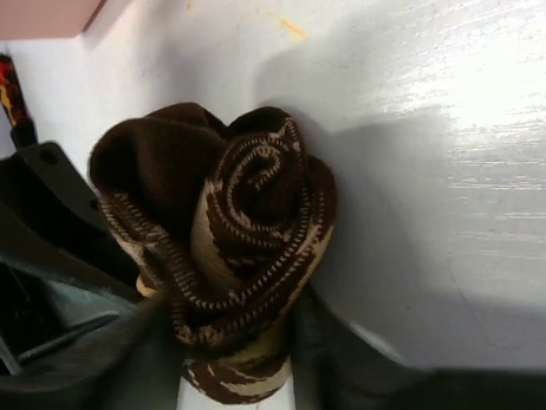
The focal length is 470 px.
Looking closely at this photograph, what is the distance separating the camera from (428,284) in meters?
0.120

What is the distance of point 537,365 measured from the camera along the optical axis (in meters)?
0.100

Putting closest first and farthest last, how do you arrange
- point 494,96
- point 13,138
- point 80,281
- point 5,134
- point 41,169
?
point 494,96, point 80,281, point 41,169, point 13,138, point 5,134

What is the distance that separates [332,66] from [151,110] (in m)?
0.138

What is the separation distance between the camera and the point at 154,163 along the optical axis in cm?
11.7

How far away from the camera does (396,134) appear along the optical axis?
0.401 feet

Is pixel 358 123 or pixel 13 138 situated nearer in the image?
pixel 358 123

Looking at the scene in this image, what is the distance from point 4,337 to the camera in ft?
0.532

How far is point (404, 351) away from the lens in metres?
0.130

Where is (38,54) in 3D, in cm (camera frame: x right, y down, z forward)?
(-23.5, -15.0, 46.1)

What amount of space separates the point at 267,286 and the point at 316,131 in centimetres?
5.5

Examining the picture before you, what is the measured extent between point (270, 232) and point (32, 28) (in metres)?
0.257

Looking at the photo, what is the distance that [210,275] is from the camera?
0.395ft

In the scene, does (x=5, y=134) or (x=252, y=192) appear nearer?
(x=252, y=192)

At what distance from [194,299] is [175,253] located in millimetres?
13

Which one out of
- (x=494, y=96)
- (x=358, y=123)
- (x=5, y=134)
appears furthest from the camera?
(x=5, y=134)

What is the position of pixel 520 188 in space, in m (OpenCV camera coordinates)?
(0.051, -0.003, 0.098)

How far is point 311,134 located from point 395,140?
0.033m

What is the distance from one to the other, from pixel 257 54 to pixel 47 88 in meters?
0.361

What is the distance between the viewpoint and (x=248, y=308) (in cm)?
11.7

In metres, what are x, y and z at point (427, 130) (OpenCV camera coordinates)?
(0.037, -0.018, 0.115)

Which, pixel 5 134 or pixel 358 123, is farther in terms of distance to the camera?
pixel 5 134

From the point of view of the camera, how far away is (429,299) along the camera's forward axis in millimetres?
121
